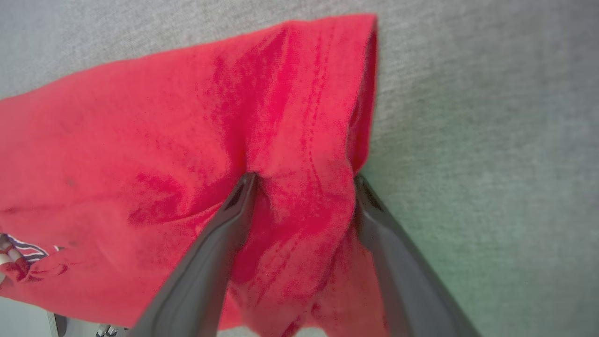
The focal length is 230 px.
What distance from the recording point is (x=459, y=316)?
53 mm

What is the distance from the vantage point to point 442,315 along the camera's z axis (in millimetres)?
54

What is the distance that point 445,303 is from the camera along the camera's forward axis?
55mm

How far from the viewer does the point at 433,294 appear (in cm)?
5.7

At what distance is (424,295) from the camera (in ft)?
0.191
